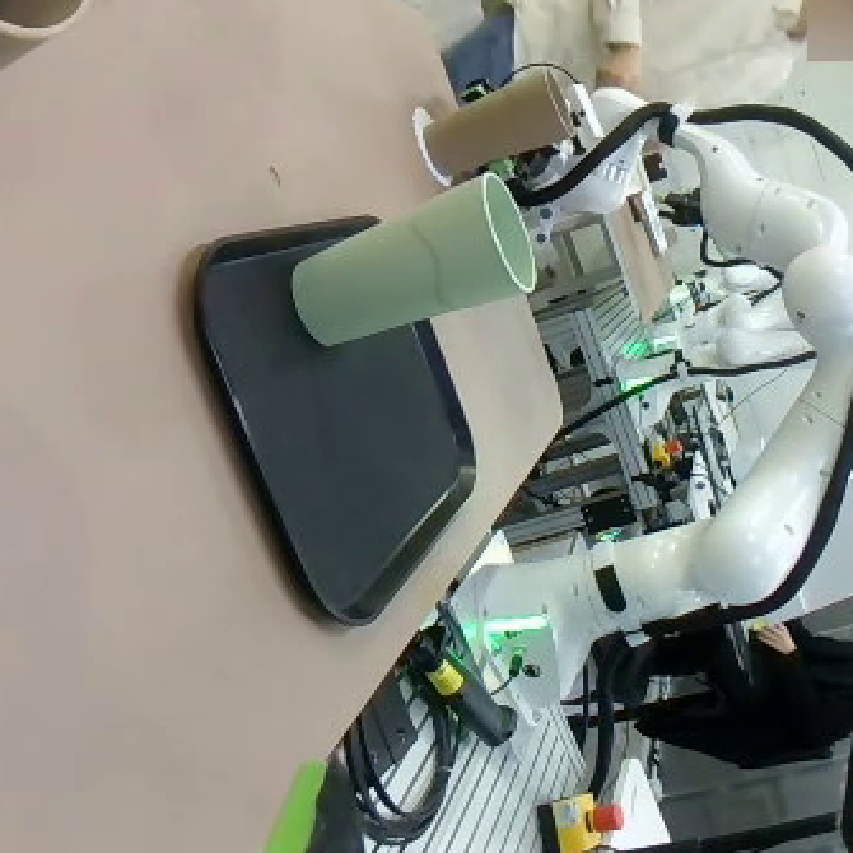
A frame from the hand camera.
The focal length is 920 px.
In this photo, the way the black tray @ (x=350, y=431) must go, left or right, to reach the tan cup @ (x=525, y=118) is right.
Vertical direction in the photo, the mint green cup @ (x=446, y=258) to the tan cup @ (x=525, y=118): up.
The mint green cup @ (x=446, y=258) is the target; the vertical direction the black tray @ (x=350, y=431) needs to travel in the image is up.
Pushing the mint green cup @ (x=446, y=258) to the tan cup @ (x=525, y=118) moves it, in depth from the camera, farther
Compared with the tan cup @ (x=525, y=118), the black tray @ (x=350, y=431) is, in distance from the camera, closer.
